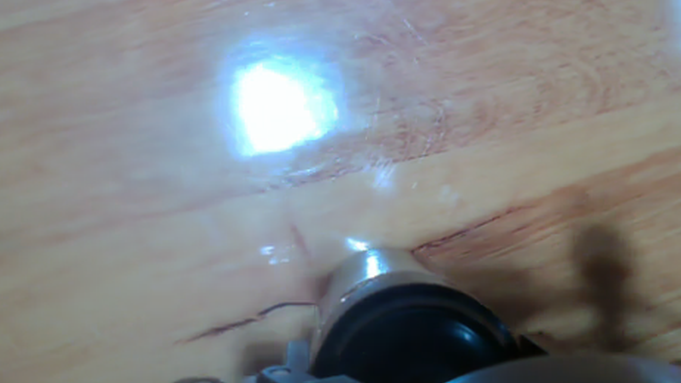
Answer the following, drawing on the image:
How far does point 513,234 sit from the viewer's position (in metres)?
0.310

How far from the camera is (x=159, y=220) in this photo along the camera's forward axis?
30.3cm

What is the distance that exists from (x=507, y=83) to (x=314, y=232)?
111mm

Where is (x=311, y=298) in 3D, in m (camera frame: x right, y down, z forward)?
(-0.013, 0.049, 0.307)

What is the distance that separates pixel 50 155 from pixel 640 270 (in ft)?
0.901

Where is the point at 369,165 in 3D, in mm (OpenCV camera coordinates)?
(13, -12, 307)

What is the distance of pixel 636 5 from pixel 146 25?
0.221 metres

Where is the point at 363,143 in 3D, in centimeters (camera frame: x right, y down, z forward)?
(1.0, -2.2, 30.7)

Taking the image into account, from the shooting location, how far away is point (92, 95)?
302 mm

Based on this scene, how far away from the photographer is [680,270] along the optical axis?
0.313 m

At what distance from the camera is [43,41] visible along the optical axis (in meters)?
0.301

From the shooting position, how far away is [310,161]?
1.004 ft

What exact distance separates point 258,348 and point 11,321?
0.378ft

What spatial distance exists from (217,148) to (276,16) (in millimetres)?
66

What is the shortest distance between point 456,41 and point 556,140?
64mm

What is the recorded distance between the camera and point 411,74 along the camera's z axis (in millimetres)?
307

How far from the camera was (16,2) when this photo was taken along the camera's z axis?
0.986 ft

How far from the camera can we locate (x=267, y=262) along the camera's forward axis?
0.306 m
